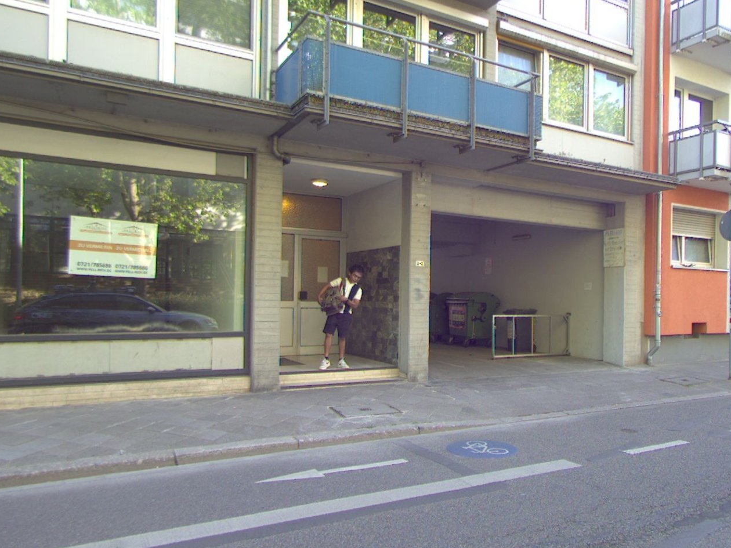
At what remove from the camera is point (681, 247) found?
13.1 m

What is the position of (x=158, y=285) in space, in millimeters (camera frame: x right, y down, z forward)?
(-6256, 329, 17862)

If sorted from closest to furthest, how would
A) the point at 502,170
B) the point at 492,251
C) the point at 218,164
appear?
the point at 218,164 → the point at 502,170 → the point at 492,251

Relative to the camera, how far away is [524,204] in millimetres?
11252

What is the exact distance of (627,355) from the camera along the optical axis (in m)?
11.8

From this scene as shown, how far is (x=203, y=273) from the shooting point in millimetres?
11234

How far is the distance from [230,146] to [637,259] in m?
8.71

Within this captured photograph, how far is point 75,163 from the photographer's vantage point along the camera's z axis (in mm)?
7542

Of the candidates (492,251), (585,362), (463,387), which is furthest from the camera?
(492,251)

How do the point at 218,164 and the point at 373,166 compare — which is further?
the point at 373,166

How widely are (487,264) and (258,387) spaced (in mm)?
9415

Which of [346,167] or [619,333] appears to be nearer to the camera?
[346,167]

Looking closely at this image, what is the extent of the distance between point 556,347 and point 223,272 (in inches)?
315

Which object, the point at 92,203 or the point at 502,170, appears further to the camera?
the point at 92,203

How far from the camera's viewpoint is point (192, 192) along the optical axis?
9.78m

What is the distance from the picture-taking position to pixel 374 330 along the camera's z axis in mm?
10232

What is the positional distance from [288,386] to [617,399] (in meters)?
4.88

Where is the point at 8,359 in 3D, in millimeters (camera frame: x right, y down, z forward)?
(-4216, 988, 7094)

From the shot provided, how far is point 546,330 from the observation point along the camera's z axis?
1323 centimetres

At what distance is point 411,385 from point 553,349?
5663mm

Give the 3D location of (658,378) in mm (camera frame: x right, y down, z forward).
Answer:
(5310, 1820, 9961)

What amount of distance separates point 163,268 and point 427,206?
9.86m

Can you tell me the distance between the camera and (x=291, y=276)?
440 inches
